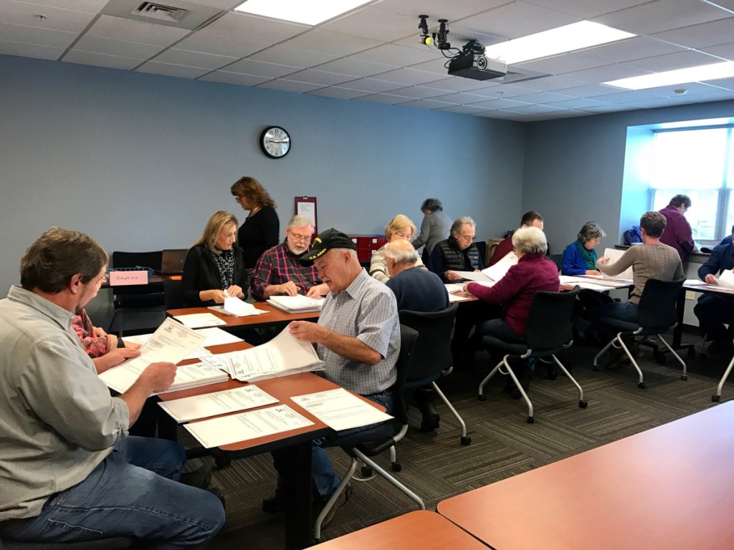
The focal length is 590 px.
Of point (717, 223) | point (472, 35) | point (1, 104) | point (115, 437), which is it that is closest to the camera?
point (115, 437)

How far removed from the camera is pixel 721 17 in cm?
378

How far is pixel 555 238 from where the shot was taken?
8.79m

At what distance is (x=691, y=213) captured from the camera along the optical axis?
775cm

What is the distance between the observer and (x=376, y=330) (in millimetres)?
2285

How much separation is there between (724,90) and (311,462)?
6.37m

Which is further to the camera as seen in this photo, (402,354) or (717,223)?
(717,223)

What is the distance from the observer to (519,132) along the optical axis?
9.16m

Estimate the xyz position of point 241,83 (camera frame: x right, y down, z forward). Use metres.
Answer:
(-1.35, -2.07, 6.32)

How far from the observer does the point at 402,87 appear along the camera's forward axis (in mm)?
6348

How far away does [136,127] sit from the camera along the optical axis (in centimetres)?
595

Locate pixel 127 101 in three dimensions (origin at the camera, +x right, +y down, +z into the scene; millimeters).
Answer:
(-2391, -1739, 5859)

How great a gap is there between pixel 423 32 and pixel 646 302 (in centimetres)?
271

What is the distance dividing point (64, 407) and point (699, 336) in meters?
7.19

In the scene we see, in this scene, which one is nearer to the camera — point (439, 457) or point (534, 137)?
point (439, 457)

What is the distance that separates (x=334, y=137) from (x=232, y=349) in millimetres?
5113

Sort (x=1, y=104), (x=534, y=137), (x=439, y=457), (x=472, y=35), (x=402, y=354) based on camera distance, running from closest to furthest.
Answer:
(x=402, y=354), (x=439, y=457), (x=472, y=35), (x=1, y=104), (x=534, y=137)

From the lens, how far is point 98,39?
15.1ft

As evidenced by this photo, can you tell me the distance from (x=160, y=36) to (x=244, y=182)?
1262mm

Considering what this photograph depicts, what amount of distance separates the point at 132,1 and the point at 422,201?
16.7 feet

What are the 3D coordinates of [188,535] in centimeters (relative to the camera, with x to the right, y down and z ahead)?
(-50, 72, 163)

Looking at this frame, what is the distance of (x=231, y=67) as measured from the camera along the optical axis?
554cm

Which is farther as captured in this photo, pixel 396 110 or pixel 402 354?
pixel 396 110
